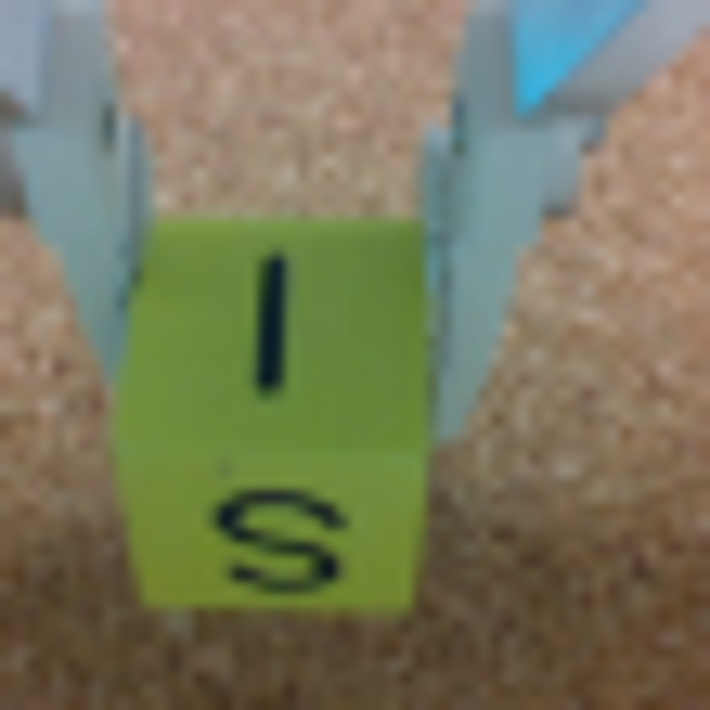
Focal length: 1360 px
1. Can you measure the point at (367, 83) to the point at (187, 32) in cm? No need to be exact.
approximately 4 cm
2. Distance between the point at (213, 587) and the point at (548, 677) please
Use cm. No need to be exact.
approximately 5 cm
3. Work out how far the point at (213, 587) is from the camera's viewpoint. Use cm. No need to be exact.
approximately 19 cm
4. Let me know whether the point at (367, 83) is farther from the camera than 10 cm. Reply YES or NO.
YES
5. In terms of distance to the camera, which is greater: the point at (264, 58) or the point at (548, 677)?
the point at (264, 58)
